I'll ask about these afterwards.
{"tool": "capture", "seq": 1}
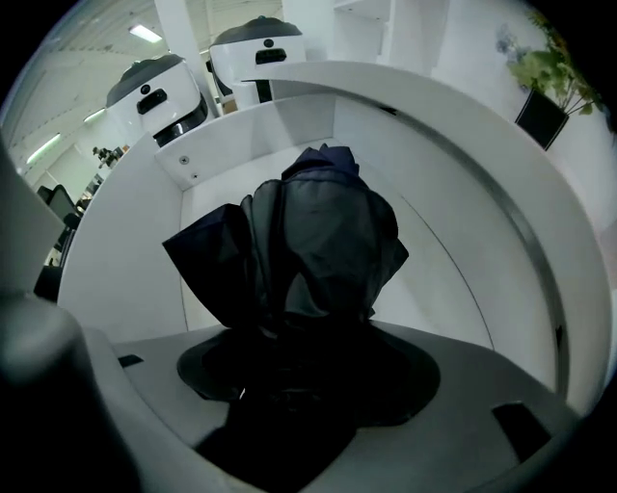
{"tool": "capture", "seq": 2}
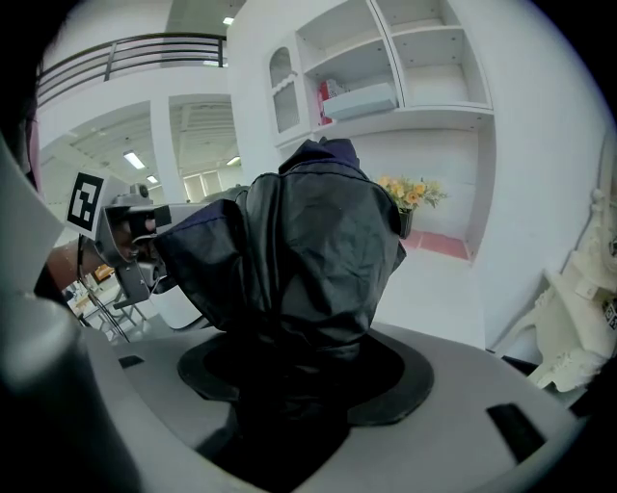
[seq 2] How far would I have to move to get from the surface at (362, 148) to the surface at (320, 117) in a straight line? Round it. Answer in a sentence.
The straight-line distance between the surface at (362, 148) and the surface at (320, 117) is 27 cm.
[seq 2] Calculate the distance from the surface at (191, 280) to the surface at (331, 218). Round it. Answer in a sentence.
A string stretched from the surface at (191, 280) to the surface at (331, 218) would measure 8 cm.
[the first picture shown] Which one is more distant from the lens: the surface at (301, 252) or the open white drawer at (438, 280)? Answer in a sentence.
Checking the surface at (301, 252) against the open white drawer at (438, 280), the farther from the camera turns out to be the open white drawer at (438, 280).
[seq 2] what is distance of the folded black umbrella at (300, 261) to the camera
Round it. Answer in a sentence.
From where the picture was taken, the folded black umbrella at (300, 261) is about 7 cm away.
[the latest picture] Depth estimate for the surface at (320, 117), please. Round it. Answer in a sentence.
Measured from the camera, the surface at (320, 117) is 59 cm away.
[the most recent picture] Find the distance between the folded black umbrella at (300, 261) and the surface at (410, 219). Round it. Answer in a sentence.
The vector from the folded black umbrella at (300, 261) to the surface at (410, 219) has a length of 67 cm.
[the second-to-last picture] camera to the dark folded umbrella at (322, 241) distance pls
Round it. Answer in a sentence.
The camera sees the dark folded umbrella at (322, 241) at a depth of 7 cm.
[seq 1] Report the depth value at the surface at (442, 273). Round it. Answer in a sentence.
The estimated depth of the surface at (442, 273) from the camera is 25 cm.
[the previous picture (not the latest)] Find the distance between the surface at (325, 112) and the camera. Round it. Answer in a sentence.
The distance from the camera to the surface at (325, 112) comes out to 40 cm.
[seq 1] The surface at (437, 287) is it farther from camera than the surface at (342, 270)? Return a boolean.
True
